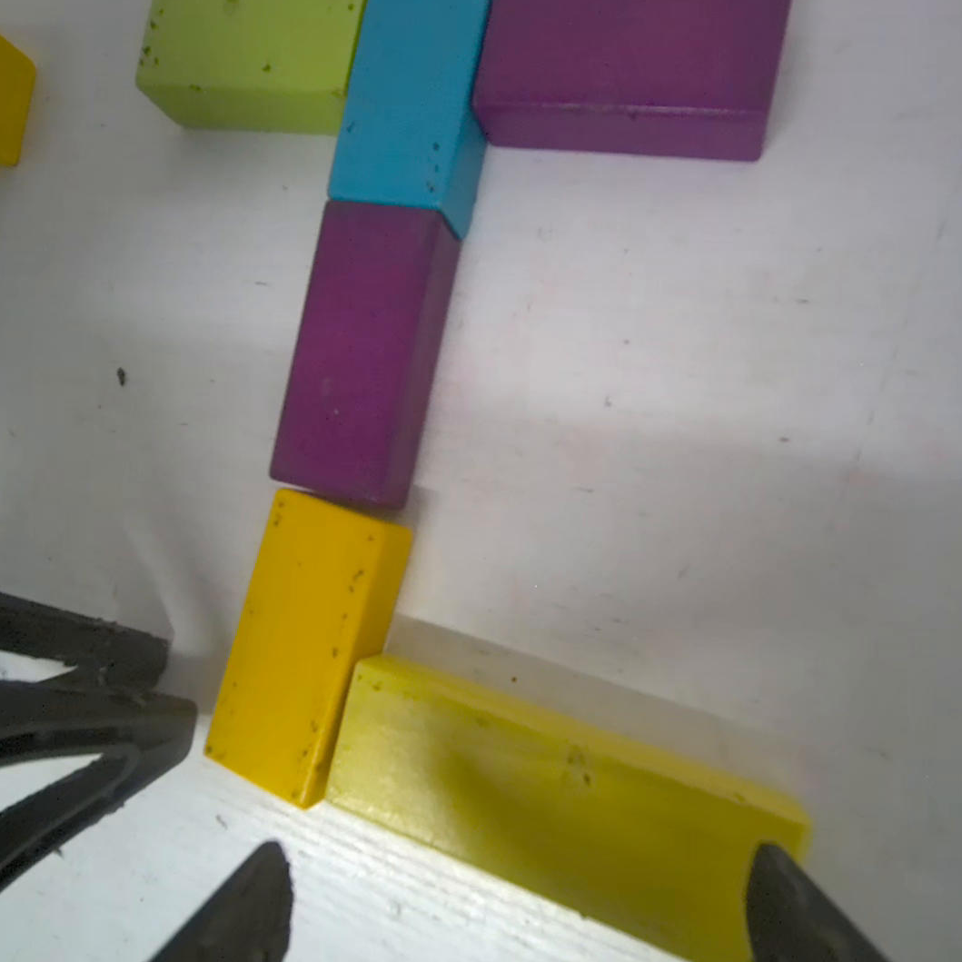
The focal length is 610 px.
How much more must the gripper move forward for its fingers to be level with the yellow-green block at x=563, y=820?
roughly 1.8 centimeters
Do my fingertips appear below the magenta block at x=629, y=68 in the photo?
yes
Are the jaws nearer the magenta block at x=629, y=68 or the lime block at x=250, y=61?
the magenta block
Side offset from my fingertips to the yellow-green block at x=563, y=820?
1.1 centimeters to the right
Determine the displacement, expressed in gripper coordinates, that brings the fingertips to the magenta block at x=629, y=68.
2.3 centimeters to the right / 10.9 centimeters up / 8.0 centimeters forward
